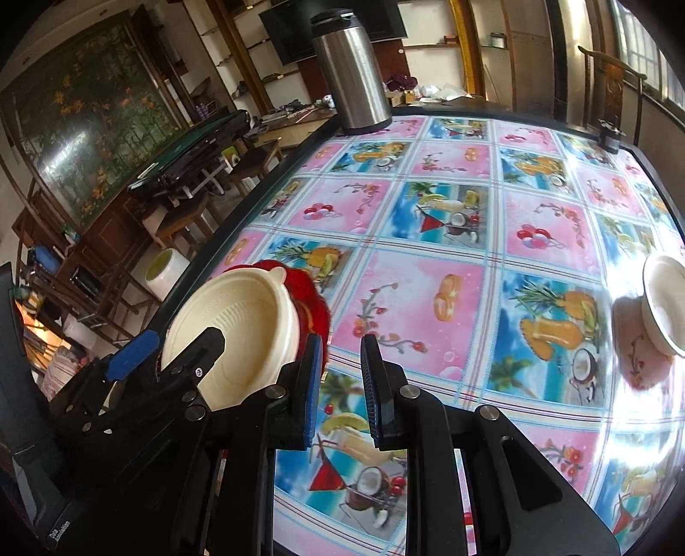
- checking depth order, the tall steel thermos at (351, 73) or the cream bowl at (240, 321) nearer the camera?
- The cream bowl
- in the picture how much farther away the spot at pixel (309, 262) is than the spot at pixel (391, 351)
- 9.7 cm
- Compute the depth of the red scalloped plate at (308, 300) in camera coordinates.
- 22.7 cm
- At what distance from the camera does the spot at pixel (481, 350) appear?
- 19.5 cm
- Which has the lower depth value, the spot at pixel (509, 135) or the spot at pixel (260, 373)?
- The spot at pixel (260, 373)
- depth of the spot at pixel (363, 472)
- 16.4 cm
